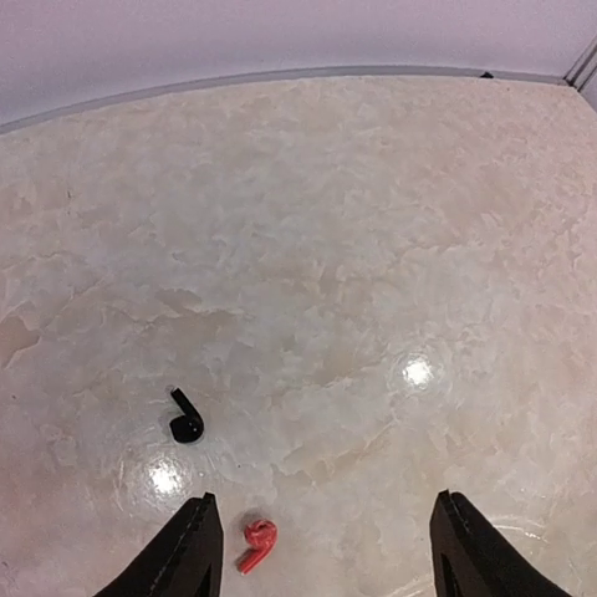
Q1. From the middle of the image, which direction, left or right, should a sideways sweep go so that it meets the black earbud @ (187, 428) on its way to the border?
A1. left

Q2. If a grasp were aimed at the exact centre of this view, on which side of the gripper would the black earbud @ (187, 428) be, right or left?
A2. left

